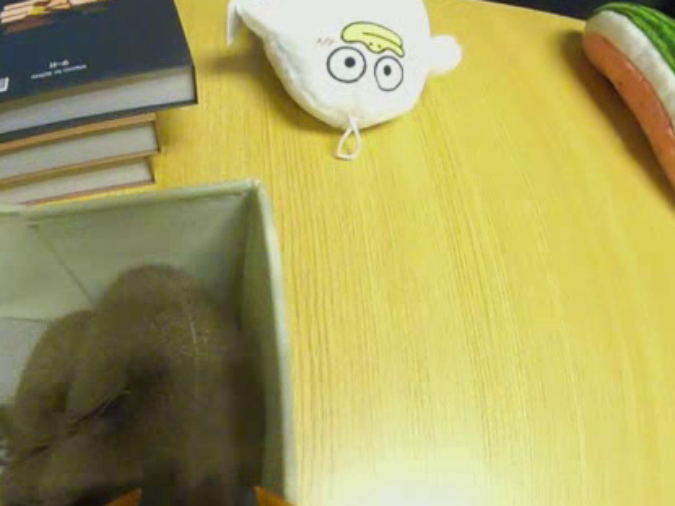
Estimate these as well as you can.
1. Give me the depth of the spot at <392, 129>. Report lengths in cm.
Depth: 45.9 cm.
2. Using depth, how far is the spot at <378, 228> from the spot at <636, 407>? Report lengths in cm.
Roughly 26.7 cm.
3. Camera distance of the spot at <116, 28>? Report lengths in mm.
314 mm or so.
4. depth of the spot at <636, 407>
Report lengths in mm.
Close to 362 mm.
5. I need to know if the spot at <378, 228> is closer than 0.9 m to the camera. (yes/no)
Yes.
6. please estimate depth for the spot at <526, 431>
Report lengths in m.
It's 0.342 m away.
